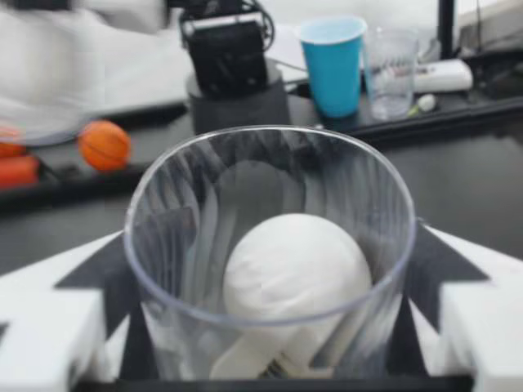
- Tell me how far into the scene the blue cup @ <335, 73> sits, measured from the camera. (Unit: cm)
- 66.8cm from the camera.
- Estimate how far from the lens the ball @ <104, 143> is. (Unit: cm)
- Around 64.6cm.
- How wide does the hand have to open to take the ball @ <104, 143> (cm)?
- Looks like 6.1cm.
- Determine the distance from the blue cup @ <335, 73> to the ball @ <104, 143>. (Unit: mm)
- 303mm or so.
